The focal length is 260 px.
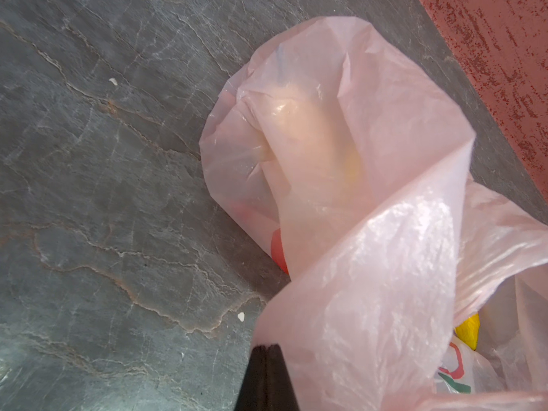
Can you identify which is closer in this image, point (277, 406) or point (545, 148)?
point (277, 406)

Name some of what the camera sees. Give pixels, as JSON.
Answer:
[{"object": "plastic bag", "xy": [377, 302]}]

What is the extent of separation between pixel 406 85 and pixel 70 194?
19.9 cm

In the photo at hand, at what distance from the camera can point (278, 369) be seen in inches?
3.10

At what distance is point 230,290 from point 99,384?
0.10 meters

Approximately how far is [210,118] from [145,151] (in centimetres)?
5.9

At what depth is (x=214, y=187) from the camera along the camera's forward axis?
20.6 centimetres

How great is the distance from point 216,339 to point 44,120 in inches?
7.03

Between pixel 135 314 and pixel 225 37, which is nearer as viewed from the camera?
pixel 135 314

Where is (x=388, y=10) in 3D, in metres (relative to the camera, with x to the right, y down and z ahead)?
(0.171, -0.273, 0.401)

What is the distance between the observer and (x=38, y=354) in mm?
138

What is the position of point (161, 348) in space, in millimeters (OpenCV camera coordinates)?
(-76, 90, 168)

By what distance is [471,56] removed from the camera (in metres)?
0.50

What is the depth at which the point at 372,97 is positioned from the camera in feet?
0.40

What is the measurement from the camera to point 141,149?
18.7 centimetres

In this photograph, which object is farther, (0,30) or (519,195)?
(519,195)

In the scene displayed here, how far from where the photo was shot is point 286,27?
28.5 cm

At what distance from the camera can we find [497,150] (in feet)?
1.65
